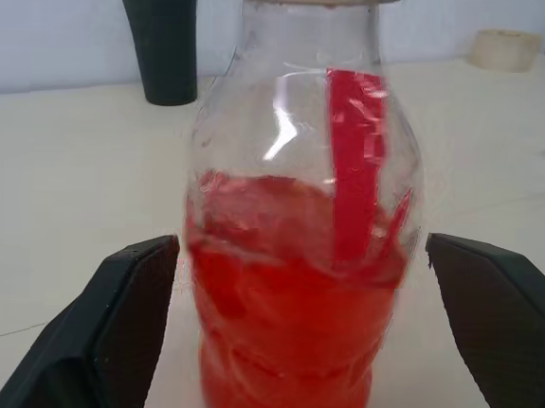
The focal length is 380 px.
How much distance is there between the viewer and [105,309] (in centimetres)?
6.3

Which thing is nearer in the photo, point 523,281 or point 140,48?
point 523,281

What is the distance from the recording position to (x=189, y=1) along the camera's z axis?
1.181 ft

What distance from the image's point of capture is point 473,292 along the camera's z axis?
80mm

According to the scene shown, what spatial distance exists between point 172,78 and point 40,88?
179 mm

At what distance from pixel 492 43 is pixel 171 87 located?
1.669 ft

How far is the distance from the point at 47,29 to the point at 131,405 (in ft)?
1.544

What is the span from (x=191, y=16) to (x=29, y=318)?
316 mm

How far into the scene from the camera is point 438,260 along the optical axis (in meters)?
0.097

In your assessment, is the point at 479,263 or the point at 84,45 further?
the point at 84,45

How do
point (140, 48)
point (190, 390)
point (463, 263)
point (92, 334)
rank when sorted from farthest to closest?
point (140, 48)
point (190, 390)
point (463, 263)
point (92, 334)

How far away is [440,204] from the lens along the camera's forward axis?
254 mm

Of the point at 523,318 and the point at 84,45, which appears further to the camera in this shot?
the point at 84,45

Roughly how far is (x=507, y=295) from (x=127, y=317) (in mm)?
71

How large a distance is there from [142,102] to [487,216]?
356mm

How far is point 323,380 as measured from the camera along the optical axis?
99 mm

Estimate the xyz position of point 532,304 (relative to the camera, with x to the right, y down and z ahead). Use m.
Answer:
(0.045, 0.017, 0.064)

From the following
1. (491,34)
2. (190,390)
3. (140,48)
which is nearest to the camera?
(190,390)

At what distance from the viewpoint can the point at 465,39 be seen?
2.069 feet

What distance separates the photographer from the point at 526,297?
6.5 cm

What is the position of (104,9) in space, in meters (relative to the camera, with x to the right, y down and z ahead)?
(-0.188, -0.218, 0.420)

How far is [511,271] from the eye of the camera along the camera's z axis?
7.1 cm

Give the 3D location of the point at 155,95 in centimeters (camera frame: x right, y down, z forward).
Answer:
(-12.6, -11.8, 40.6)
